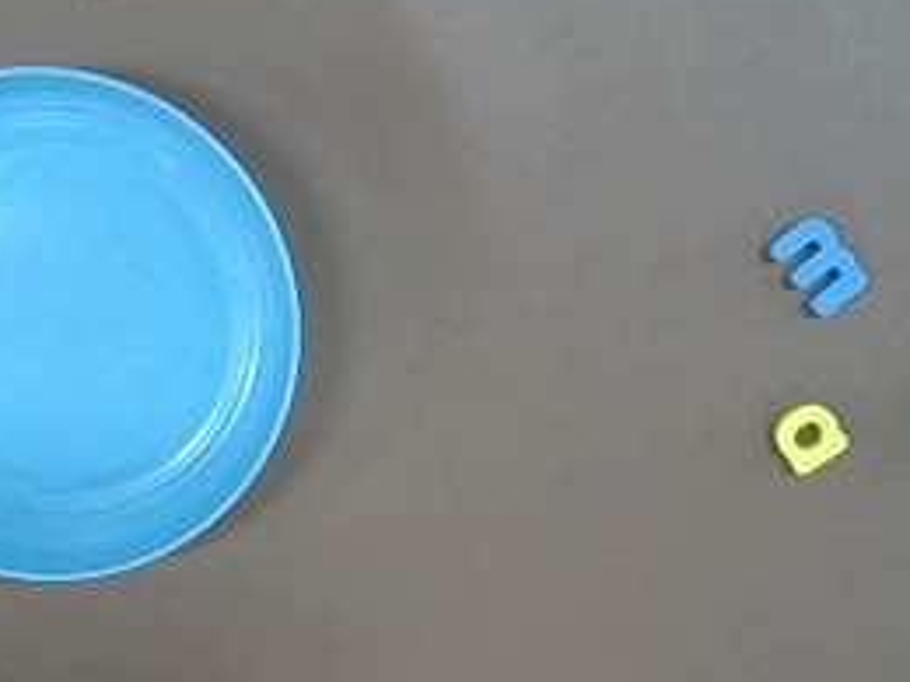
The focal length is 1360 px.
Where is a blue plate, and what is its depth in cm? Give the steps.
Pixel: (36, 295)
Edges: (43, 68), (43, 578)
Size in the image = 578 - 68 = 510 px
Actual size ≈ 19.8 cm
Distance from the camera = focal length · actual size / size in the image = 1360 · 19.8 / 510 = 52.8 cm
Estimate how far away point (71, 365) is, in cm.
53.9
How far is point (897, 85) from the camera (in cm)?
52.1
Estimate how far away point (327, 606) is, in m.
0.557
